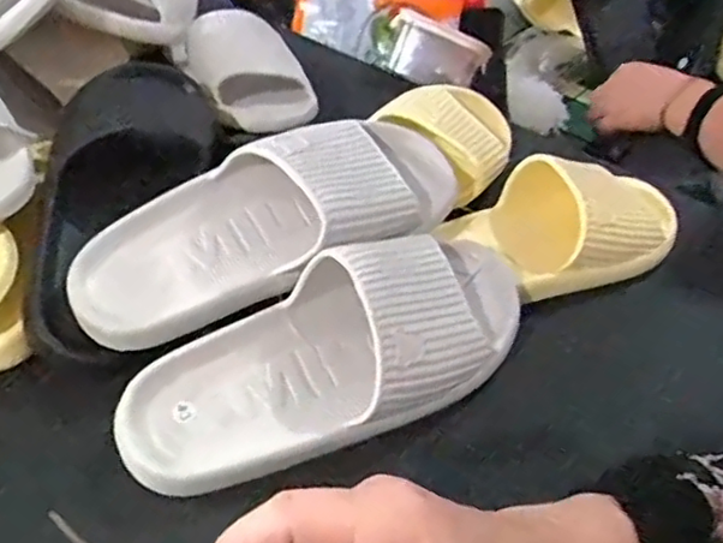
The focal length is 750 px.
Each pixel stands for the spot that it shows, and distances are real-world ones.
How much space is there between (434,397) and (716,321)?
0.251m

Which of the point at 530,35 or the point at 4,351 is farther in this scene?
the point at 530,35

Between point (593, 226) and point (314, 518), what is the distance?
1.249 ft

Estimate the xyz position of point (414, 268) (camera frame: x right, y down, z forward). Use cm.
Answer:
(3.4, -0.2, 47.7)

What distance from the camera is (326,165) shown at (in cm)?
49.9

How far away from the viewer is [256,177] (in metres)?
0.533

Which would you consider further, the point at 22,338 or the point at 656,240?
the point at 656,240

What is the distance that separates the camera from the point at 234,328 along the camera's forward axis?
475mm

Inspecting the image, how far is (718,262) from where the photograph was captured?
0.604 meters

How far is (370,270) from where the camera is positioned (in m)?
0.460

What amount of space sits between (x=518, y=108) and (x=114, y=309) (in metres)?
0.691

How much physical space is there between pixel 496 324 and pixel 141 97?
343 mm

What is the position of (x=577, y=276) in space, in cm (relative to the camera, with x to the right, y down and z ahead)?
(16.1, 0.4, 55.9)

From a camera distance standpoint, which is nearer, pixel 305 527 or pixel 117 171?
pixel 305 527

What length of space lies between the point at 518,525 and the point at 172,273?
0.956 ft

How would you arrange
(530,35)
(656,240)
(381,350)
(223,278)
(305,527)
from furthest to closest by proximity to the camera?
(530,35) > (656,240) > (223,278) > (381,350) > (305,527)

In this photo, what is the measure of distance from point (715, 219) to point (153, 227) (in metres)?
0.484

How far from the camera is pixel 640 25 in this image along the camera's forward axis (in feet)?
3.966

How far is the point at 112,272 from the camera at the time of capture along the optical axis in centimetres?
48.7

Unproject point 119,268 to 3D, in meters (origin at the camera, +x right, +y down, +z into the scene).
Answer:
(-0.158, -0.002, 0.489)

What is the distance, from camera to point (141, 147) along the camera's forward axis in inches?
21.29

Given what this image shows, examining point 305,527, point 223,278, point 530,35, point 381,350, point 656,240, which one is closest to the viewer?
point 305,527

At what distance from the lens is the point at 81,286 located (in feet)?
1.572
